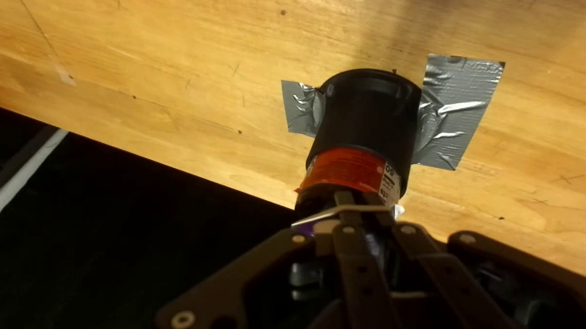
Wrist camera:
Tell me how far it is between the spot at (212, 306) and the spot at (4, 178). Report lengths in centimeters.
87.9 centimeters
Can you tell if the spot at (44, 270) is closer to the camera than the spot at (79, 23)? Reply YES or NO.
NO
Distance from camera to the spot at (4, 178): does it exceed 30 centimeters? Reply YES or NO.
YES
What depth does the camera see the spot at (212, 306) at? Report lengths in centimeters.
8.9 centimeters
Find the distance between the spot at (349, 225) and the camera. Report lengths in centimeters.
12.9 centimeters
